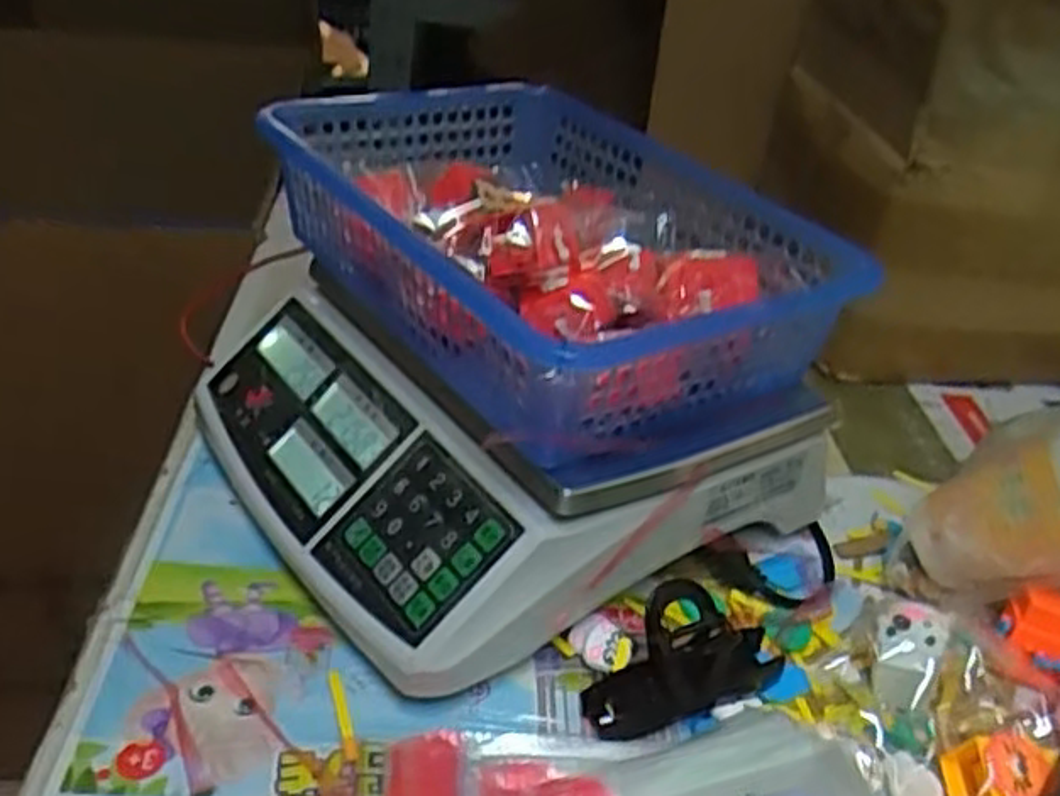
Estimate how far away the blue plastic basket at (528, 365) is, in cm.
56.6
